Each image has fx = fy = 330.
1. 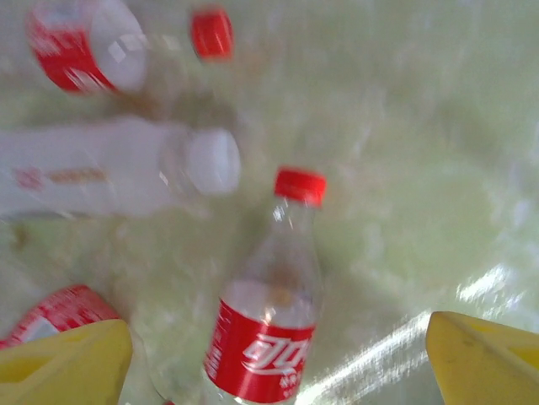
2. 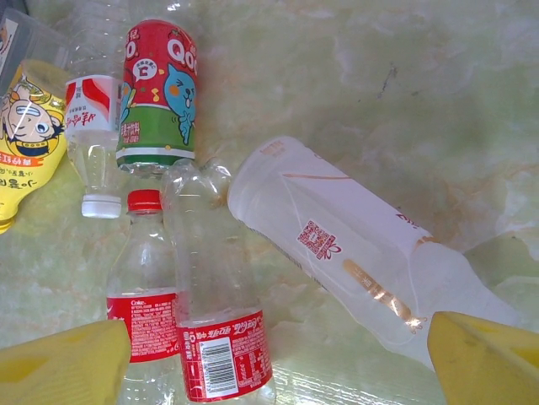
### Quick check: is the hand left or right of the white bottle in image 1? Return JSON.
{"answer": "right"}

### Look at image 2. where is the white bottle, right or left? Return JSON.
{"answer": "right"}

